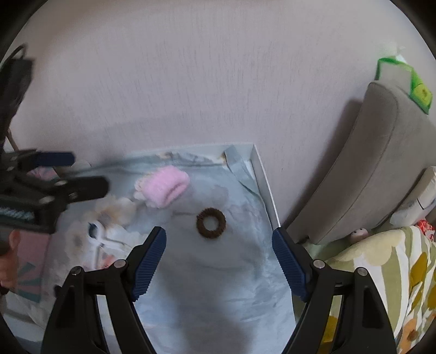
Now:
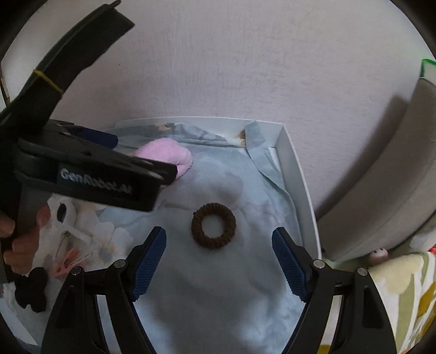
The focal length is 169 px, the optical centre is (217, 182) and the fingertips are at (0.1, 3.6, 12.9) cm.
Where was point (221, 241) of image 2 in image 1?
[217, 232]
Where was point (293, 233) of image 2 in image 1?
[266, 221]
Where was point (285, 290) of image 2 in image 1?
[265, 261]
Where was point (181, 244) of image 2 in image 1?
[190, 238]
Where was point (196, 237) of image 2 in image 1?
[200, 231]
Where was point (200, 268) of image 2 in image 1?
[205, 251]
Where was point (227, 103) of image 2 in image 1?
[209, 133]
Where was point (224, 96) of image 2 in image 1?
[207, 129]
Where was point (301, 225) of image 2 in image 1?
[269, 215]
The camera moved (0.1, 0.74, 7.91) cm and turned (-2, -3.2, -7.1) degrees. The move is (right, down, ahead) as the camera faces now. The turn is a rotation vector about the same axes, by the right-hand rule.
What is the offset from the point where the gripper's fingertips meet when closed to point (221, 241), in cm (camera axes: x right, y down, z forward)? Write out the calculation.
In image 1: (217, 232)
Lens distortion: small
Corrected for the turn = (217, 232) rotated by (2, 3.2, 7.1) degrees = (221, 226)
Disparity in y = 226 - 241 = -15 px
Pixels from centre = 226 - 182 = 44 px
Depth = (focal length × move down - pixels from centre × move ahead) / disparity = (169 × 0.74 - 44 × 7.91) / (-15) = (125.06 - 348.04) / (-15) = -222.98 / (-15) = 14.9 cm
Right of the camera ≈ 0.4 cm
Down from the camera ≈ 5.5 cm
Offset = (right, down, depth) - fingertips = (0.4, 5.5, 14.9) - (0.1, 3.6, 12.9) = (0.3, 1.9, 2.0) cm
Is that point where the fingertips would close? no
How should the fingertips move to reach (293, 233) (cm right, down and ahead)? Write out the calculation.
In image 1: (266, 221)
Lens distortion: too large to triangulate
Estimated depth ≈ 15.0 cm
Right of the camera ≈ 7.6 cm
Down from the camera ≈ 5.1 cm
Offset = (right, down, depth) - fingertips = (7.6, 5.1, 15.0) - (0.1, 3.6, 12.9) = (7.5, 1.5, 2.1) cm
Is that point where the fingertips would close? no
